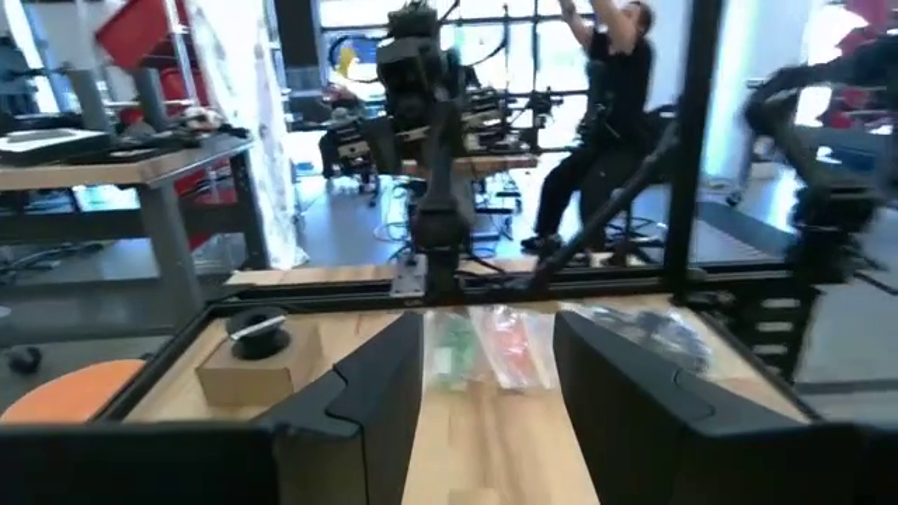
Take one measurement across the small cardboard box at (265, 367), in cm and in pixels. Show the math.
Real span ≈ 14.0 cm
Edge pixels: (198, 378), (321, 358)
Span in the image = √((321 − 198)² + (378 − 358)²) = 125 px
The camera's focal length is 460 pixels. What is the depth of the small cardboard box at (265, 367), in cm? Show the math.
Depth = focal length × real span ÷ span in the image = 460 × 14.0 ÷ 125 = 51.5 cm
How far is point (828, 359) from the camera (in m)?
1.889
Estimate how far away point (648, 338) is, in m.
0.601
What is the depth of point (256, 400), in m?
0.513
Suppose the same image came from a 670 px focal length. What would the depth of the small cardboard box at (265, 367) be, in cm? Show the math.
Depth = focal length × real span ÷ span in the image = 670 × 14.0 ÷ 125 = 75.0 cm
